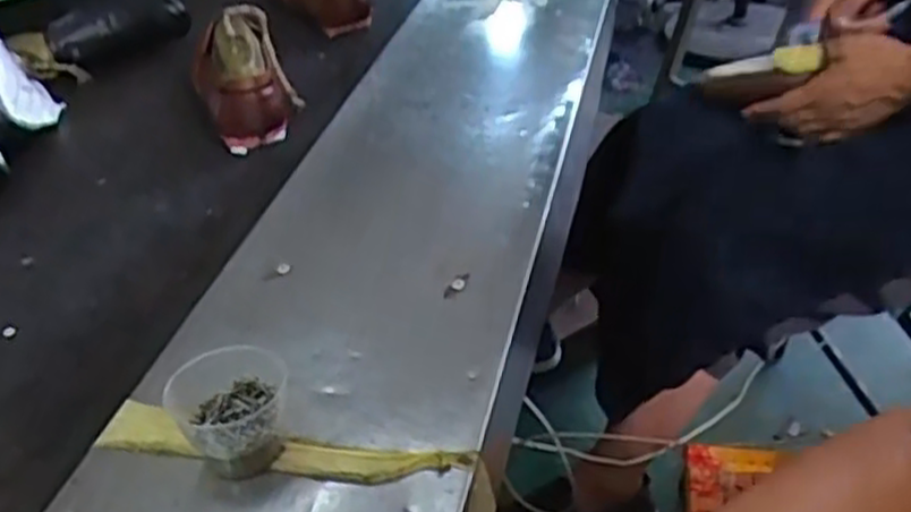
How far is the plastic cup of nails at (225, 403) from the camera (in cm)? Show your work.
Endpoints: (228, 345), (228, 478)
Actual size ~ 7.7 cm
Size in the image = 478 - 345 = 133 px
Focal length ~ 870 px
Depth = focal length * actual size / size in the image = 870 * 7.7 / 133 = 50.4 cm
